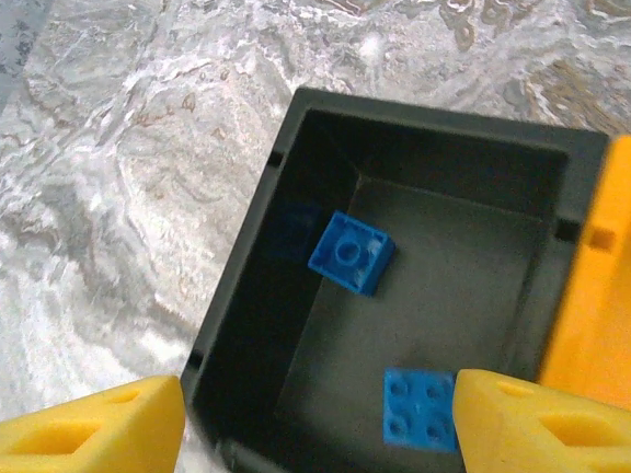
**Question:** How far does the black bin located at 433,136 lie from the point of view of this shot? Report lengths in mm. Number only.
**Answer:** 162

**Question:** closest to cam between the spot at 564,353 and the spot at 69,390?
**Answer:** spot at 564,353

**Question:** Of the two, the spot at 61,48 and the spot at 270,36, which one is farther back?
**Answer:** spot at 61,48

